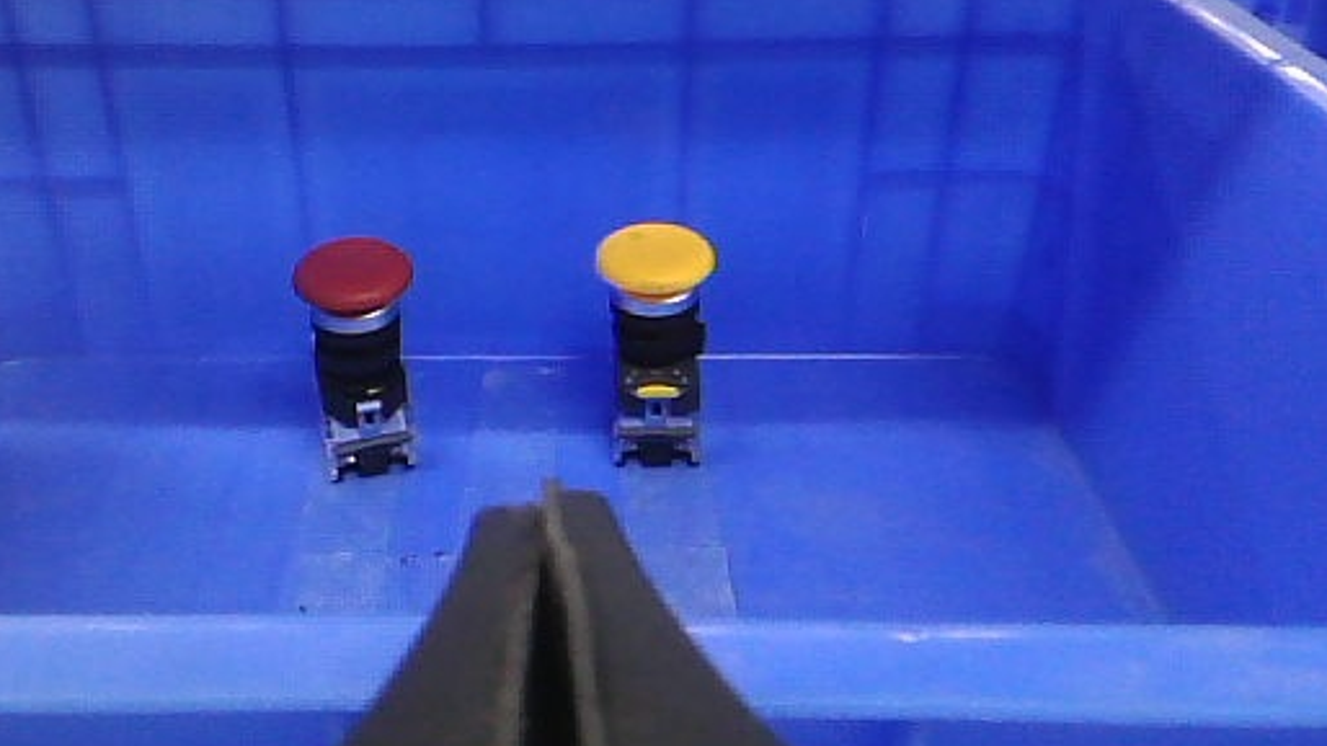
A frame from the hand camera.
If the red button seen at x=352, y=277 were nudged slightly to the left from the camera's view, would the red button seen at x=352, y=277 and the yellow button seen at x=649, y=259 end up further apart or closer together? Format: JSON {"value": "further apart"}
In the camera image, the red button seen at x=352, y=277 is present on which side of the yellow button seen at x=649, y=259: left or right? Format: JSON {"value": "left"}
